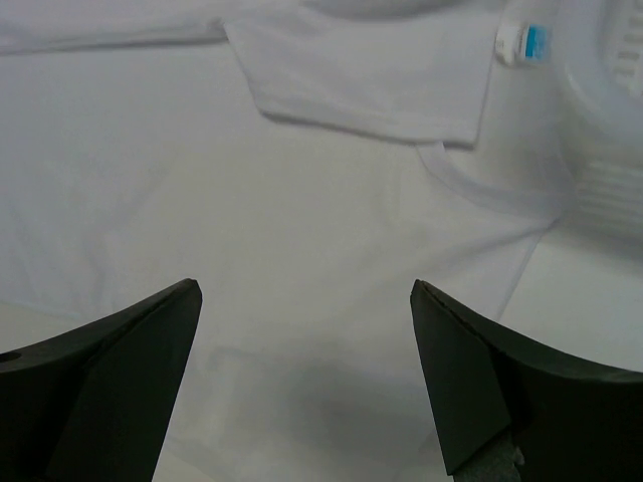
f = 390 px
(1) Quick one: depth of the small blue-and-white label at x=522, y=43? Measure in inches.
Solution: about 9.0 inches
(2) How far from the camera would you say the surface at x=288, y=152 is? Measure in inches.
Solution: about 10.3 inches
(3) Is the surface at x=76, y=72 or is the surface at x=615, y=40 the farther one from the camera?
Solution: the surface at x=76, y=72
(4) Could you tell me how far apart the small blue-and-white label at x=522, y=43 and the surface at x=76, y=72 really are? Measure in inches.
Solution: about 12.8 inches
